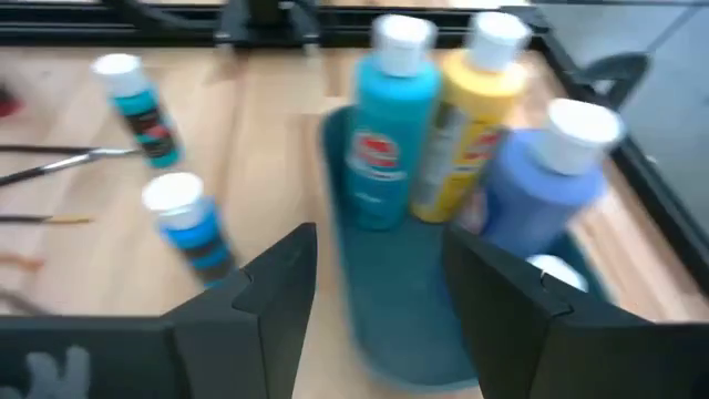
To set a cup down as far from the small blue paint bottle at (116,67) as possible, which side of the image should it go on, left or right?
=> Right
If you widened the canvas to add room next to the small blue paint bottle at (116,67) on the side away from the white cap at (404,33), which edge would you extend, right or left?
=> Left
